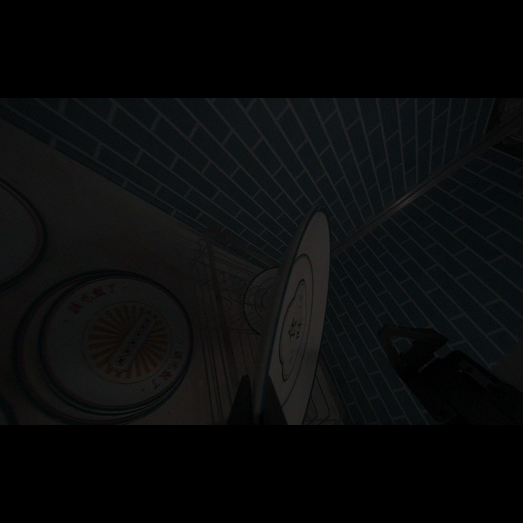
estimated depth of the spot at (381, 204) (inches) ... 29
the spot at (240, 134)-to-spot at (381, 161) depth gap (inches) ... 6
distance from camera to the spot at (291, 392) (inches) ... 6
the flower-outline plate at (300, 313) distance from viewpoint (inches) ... 6
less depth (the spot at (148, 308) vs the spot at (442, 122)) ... spot at (148, 308)
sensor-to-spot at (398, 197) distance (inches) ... 28
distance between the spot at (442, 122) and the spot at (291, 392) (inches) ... 32
